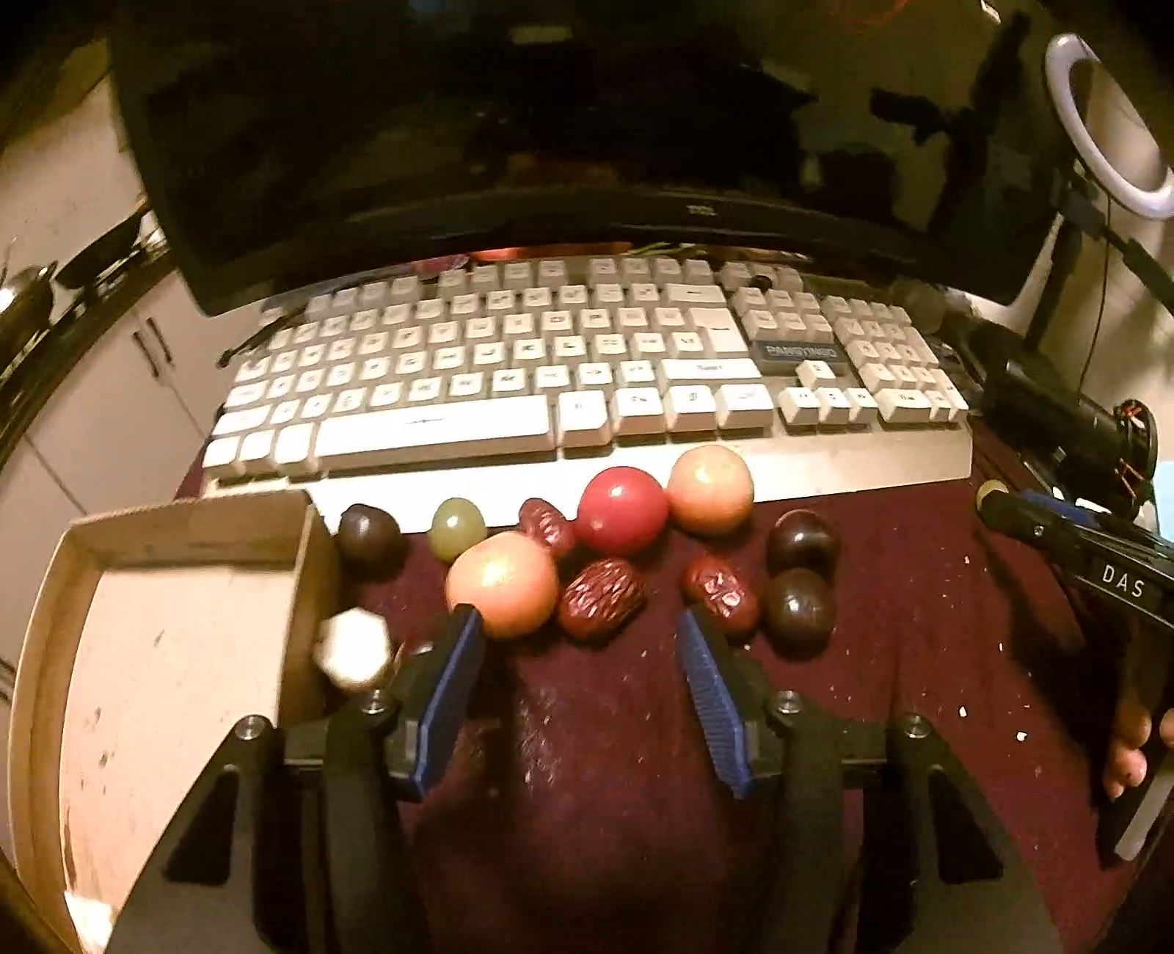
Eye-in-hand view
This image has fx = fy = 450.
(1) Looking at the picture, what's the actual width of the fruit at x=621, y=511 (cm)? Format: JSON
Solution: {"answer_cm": 3.0}
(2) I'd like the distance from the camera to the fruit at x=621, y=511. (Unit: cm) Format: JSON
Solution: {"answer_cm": 14.7}
